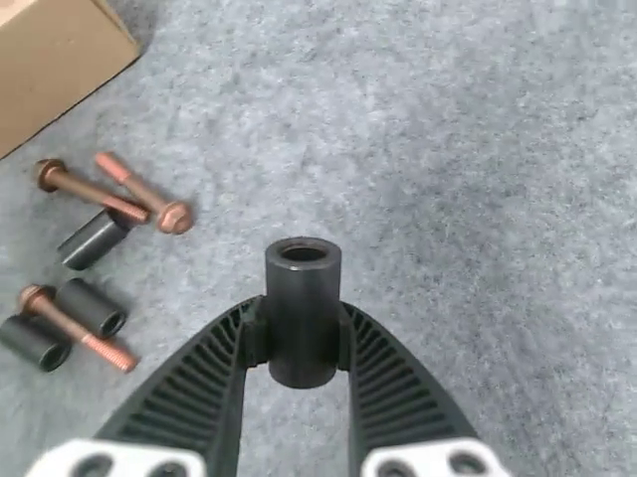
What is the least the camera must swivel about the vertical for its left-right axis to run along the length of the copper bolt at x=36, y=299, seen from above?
around 28°
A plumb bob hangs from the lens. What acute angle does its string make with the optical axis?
around 16°
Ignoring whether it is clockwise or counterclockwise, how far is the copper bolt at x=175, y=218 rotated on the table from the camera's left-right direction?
around 35°
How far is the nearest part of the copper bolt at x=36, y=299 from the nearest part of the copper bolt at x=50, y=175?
around 51 millimeters
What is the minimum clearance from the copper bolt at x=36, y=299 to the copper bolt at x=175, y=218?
around 63 millimeters
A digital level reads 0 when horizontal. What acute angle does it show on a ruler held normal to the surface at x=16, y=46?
around 1°
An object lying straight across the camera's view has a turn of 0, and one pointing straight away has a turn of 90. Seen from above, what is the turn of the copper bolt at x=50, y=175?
around 19°
